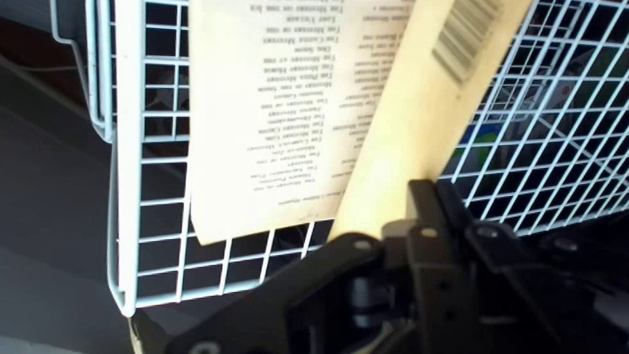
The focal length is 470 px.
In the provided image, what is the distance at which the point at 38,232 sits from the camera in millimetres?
570

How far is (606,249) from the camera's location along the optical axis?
11.5 centimetres

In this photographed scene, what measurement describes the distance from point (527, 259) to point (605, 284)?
17 millimetres

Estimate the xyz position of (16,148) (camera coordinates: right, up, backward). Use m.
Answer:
(-0.424, 0.042, -0.702)

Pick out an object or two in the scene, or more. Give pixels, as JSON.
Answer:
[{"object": "yellowish inner cover", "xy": [400, 115]}, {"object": "book", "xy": [288, 90]}]

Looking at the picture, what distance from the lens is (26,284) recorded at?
0.487 m

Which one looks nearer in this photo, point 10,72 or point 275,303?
point 275,303

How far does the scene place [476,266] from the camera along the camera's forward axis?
0.118 m

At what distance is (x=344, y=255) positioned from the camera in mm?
116

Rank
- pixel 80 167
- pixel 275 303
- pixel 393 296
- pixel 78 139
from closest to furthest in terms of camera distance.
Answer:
pixel 275 303 → pixel 393 296 → pixel 80 167 → pixel 78 139

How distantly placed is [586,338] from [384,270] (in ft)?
0.168

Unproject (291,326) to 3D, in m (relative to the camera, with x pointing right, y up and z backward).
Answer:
(-0.004, -0.030, -0.097)

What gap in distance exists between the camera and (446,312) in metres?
0.089

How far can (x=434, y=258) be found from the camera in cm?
11.3

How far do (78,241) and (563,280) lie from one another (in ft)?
2.013

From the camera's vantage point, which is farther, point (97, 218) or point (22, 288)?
point (97, 218)

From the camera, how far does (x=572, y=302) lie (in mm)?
90

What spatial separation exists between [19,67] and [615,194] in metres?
1.060
